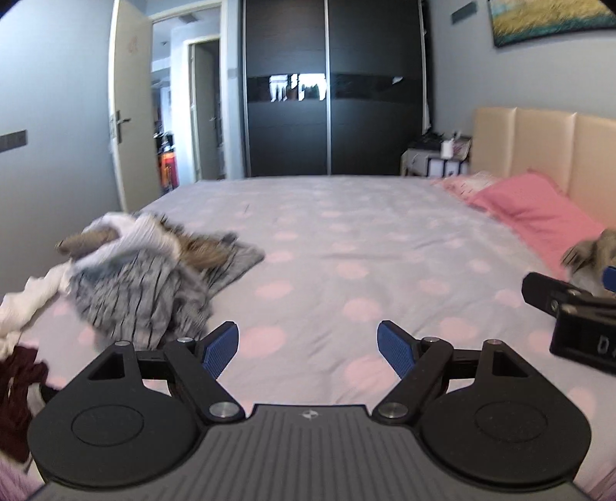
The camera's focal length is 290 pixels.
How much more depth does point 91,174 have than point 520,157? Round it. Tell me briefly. Just about 0.4 meters.
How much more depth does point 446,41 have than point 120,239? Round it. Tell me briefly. Just about 1.4 meters.
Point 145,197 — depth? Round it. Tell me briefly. 2.2 meters from the camera.
